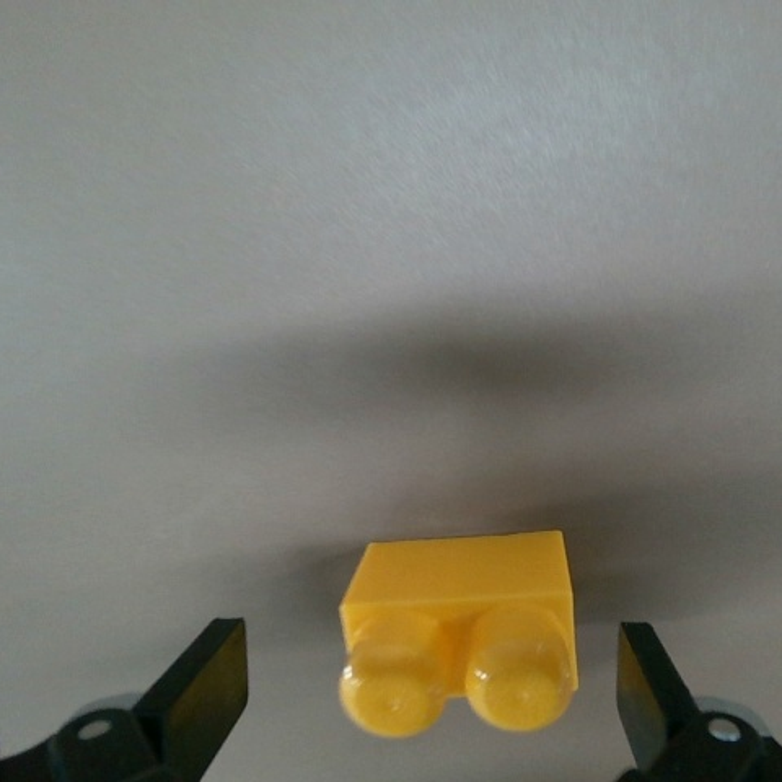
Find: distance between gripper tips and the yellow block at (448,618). approx. 6 millimetres
